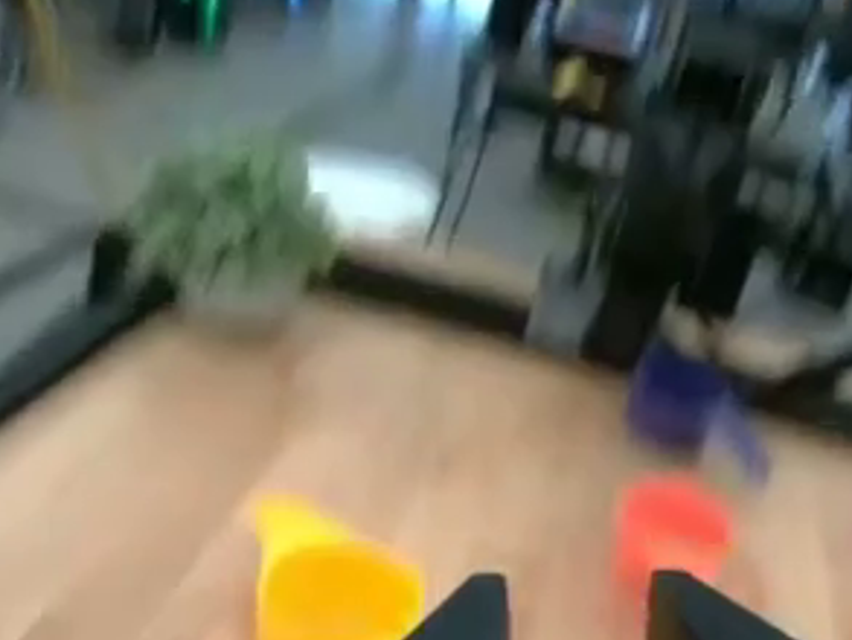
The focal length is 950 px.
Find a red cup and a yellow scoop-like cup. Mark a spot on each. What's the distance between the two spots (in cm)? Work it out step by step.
Red cup: at (673, 519), depth: about 61.0 cm
Yellow scoop-like cup: at (335, 592), depth: about 49.4 cm
Gap in the image plane: about 20.0 cm
Depth gap = 61.0 - 49.4 = 11.6 cm
Distance = sqrt(gap in the image plane^2 + depth gap^2) = sqrt(20.0^2 + 11.6^2) = 23.1 cm
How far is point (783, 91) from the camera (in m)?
0.667
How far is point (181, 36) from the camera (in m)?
4.660
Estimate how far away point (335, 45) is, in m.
5.225
